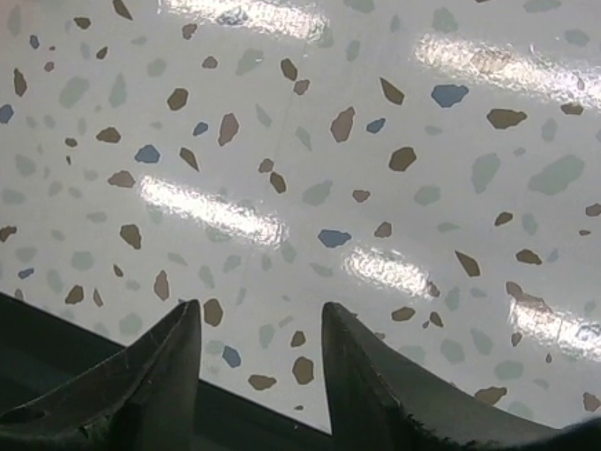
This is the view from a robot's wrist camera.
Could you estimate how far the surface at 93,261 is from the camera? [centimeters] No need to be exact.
38

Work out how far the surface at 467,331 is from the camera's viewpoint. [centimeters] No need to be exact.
32

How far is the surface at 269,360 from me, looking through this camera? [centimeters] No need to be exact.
35

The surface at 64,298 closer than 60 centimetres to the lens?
yes

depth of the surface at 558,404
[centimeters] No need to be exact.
31

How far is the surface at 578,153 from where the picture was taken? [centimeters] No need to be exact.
29

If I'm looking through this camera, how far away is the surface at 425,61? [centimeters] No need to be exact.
30

